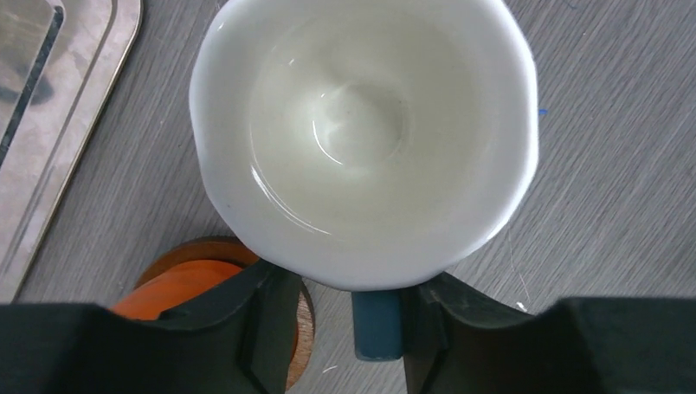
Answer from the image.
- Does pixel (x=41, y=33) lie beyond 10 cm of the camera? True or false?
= true
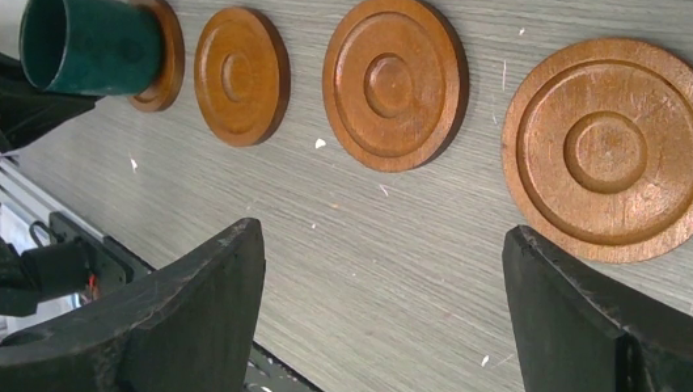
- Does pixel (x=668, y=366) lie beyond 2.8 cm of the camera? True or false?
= true
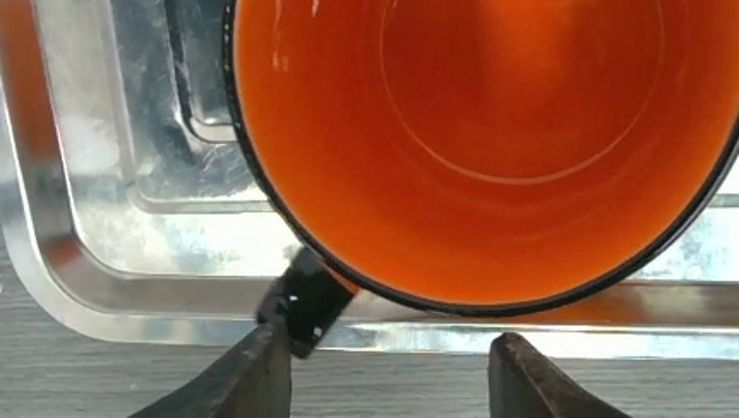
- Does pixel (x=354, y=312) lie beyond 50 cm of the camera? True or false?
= false
